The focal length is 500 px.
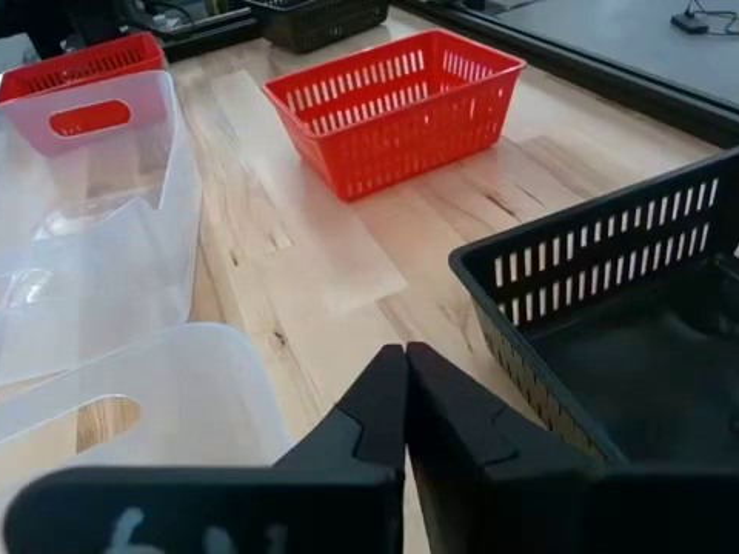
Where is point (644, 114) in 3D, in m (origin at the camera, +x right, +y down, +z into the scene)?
(0.199, -0.118, 0.368)

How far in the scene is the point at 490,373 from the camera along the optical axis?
0.223m

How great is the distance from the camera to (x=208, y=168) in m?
0.394

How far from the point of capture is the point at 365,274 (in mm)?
281

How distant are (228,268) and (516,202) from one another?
7.11 inches

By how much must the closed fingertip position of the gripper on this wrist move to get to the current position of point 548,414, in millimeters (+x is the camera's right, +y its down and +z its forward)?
(59, 31, 74)

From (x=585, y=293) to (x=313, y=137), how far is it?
0.571 ft

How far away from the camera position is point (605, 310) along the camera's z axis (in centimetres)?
23.7

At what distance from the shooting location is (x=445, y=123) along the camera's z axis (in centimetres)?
32.8

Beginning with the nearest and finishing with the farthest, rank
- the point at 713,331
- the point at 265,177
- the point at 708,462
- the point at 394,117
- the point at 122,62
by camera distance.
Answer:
the point at 708,462 < the point at 713,331 < the point at 394,117 < the point at 265,177 < the point at 122,62

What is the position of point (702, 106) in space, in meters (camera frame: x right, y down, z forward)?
(0.220, -0.113, 0.336)

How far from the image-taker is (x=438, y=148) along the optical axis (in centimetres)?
33.9

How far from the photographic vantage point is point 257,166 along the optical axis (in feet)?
1.264

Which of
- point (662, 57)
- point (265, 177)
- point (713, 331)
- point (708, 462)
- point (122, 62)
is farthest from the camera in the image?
point (662, 57)

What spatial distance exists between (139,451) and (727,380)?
9.74 inches

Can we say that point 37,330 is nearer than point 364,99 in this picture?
Yes

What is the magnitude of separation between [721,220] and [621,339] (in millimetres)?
75

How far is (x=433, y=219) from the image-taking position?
0.310 meters

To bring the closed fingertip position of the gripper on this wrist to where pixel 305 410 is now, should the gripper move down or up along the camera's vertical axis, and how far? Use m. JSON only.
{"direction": "down", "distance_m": 0.040}

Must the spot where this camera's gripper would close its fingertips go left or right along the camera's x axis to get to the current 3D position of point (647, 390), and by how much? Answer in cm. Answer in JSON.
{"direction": "right", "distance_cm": 10.7}

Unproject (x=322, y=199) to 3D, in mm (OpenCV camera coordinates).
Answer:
(-32, -53, 341)

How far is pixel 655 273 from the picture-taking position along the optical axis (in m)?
0.240

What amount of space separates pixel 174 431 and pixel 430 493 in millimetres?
173

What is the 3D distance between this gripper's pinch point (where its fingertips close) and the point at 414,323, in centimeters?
14.1

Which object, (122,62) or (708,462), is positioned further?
(122,62)

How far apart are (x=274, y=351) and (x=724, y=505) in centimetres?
22.4

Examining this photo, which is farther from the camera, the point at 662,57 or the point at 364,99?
the point at 662,57
